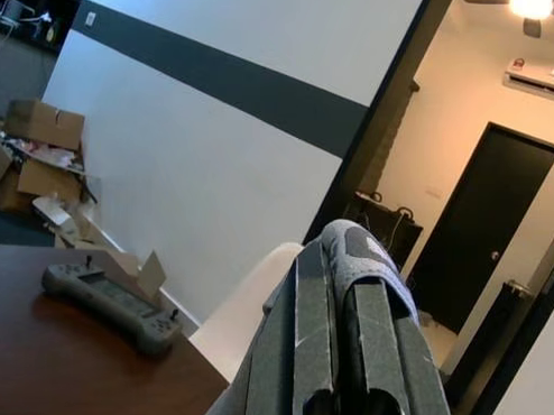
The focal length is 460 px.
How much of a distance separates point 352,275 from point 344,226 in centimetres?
2.5

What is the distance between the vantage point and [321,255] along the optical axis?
10.0 centimetres

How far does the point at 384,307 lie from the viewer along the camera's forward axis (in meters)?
0.079

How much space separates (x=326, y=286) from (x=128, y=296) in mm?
673

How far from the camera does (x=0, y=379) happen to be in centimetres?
49.3

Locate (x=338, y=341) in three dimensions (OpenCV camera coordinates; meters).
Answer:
(0.011, 0.023, 0.079)

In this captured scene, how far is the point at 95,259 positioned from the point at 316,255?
30.69 inches

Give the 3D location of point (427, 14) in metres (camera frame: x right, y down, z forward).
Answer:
(0.546, -0.702, 1.575)

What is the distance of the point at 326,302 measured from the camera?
0.082m

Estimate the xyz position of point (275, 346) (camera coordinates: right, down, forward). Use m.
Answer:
(0.000, 0.023, 0.077)

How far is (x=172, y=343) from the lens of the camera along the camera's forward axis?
694 millimetres

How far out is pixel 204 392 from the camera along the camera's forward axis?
62.4cm

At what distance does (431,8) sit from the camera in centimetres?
157.2

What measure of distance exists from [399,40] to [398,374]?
1.710m

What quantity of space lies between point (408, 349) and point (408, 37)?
5.544 feet

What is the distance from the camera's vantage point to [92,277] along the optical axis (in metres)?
0.707

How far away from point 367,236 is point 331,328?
1.29 inches

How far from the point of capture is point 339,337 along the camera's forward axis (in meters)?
0.080
